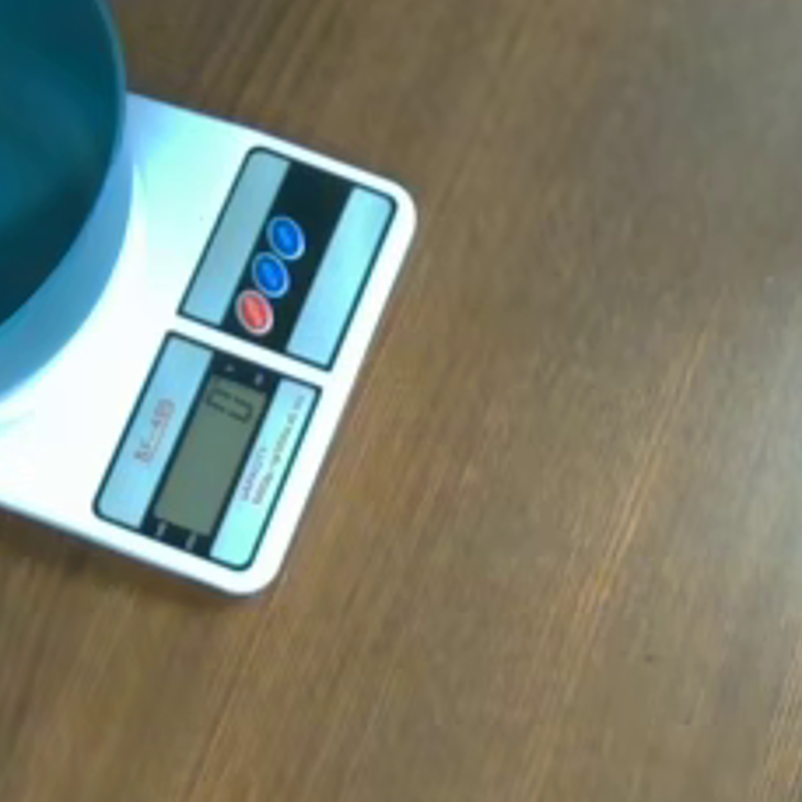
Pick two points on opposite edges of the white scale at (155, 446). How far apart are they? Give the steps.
Actual size: about 15.1 cm
Edges: (46, 518), (202, 117)
Size in the image = sqrt((202 - 46)^2 + (518 - 117)^2) = 430 px
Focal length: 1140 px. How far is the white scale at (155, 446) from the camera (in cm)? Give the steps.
Depth = focal length * actual size / size in the image = 1140 * 15.1 / 430 = 40.0 cm
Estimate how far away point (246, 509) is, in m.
0.37
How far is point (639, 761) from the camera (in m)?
0.36
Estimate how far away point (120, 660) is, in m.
0.38
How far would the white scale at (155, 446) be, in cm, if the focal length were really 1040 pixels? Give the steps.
Depth = focal length * actual size / size in the image = 1040 * 15.1 / 430 = 36.5 cm
